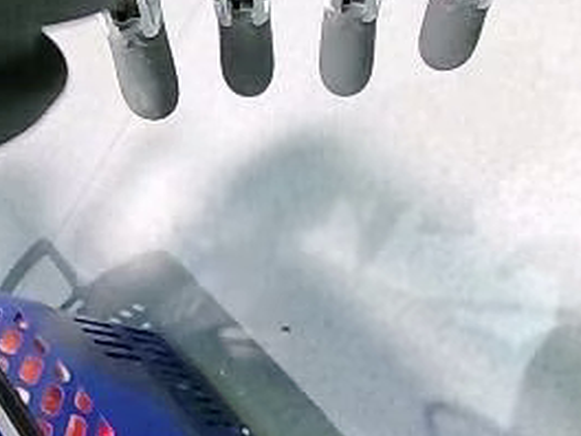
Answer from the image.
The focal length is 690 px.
Q: Give me the depth of point (x=315, y=278).
A: 678 mm
Q: Point (x=194, y=296) vs point (x=23, y=234), which is nearer the lens?
A: point (x=194, y=296)
Q: From this vantage point, how far off is point (x=205, y=113)?
A: 786 mm
Q: Point (x=401, y=137) is further than point (x=232, y=31) by how much?
A: 507 mm
Q: Say how far point (x=232, y=31) is from point (x=315, y=278).
A: 524 mm
Q: depth from camera for point (x=207, y=181)
A: 762 mm
Q: Length of the straight line joining point (x=205, y=113) and point (x=194, y=296)?
A: 205 mm
